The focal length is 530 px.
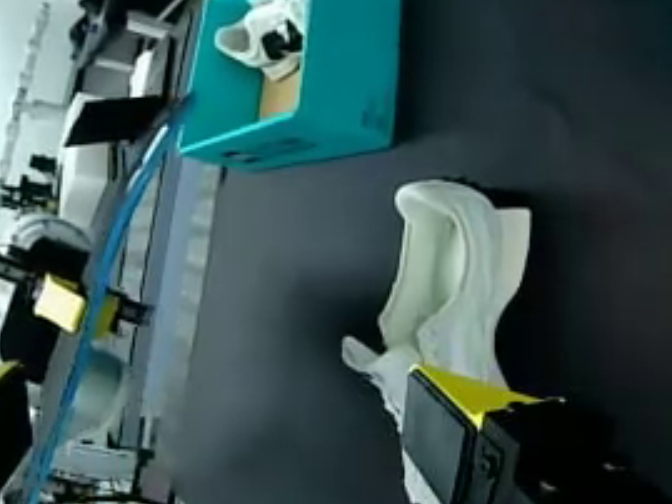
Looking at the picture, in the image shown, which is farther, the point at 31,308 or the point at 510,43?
the point at 510,43

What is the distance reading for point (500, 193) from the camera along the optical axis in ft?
1.583

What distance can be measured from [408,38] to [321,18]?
126 millimetres

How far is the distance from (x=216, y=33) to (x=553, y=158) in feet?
2.095

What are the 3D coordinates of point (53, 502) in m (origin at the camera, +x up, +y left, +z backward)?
(-1.247, 1.240, -2.026)

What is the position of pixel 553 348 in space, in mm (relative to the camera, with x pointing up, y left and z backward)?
(-84, -186, -415)

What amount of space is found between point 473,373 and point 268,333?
428 millimetres

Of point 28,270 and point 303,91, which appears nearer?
point 28,270

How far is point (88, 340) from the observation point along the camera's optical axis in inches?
9.57

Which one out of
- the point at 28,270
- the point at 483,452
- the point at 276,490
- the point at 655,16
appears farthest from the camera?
the point at 276,490

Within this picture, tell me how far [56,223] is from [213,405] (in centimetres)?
54.3

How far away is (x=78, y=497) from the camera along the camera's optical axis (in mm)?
2115

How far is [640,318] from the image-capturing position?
35.5 cm

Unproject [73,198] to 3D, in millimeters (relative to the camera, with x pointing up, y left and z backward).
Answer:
(208, 1078, -1972)

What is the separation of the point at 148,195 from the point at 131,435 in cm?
69.5

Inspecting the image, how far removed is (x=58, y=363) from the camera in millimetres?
267

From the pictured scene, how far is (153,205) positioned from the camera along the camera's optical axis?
1.389 metres

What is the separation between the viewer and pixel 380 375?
36.0 centimetres

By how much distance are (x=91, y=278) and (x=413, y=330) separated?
0.284m

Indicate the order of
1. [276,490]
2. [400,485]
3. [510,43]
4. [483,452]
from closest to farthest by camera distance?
[483,452] → [510,43] → [400,485] → [276,490]

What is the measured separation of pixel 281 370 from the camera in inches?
29.10

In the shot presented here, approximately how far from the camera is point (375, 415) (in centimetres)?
57.2

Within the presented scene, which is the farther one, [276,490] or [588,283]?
[276,490]
